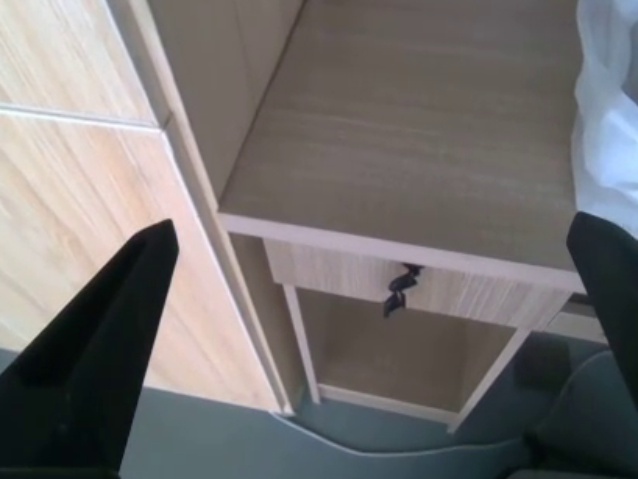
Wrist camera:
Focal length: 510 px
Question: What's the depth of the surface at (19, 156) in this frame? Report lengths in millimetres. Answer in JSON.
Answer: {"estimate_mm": 417}

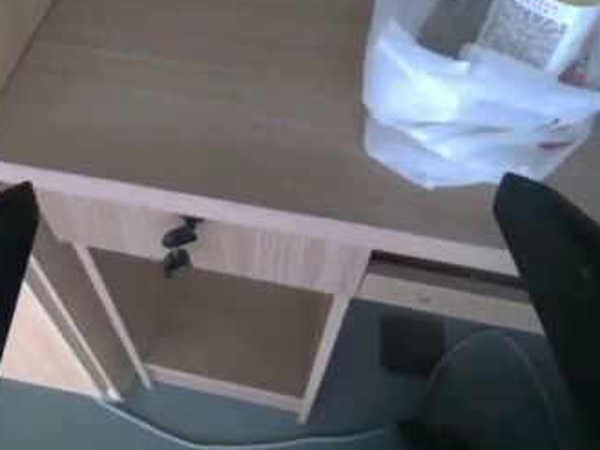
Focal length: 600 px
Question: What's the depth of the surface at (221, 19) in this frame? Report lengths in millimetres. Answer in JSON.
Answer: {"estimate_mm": 542}

